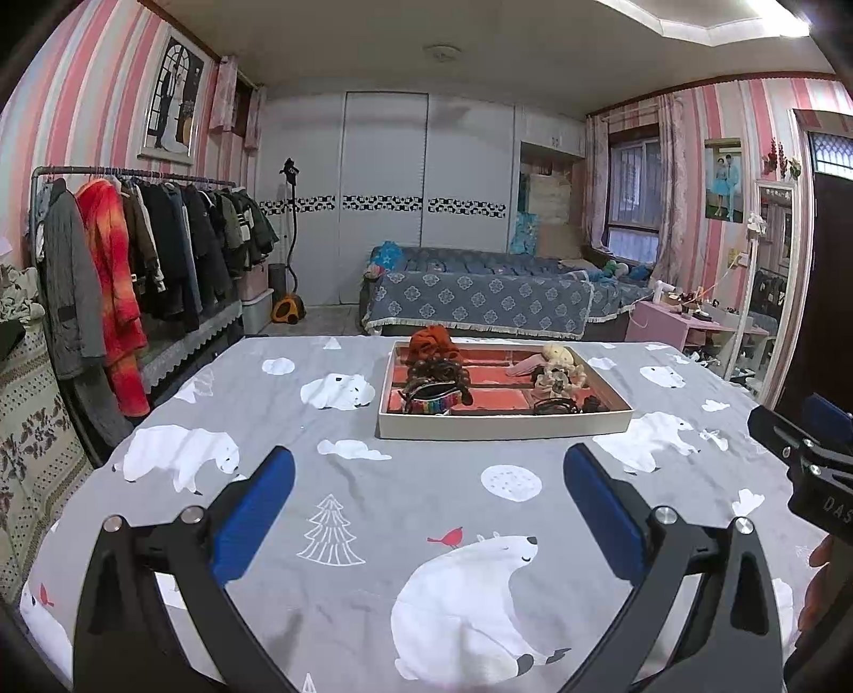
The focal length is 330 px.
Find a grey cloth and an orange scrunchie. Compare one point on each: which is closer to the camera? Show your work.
Grey cloth: at (312, 614), depth: about 16.5 cm
Orange scrunchie: at (431, 343), depth: about 53.3 cm
Comparison: 16.5 < 53.3
Closer: grey cloth
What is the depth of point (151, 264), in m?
1.007
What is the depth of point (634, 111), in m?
2.214
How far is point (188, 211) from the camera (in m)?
1.342
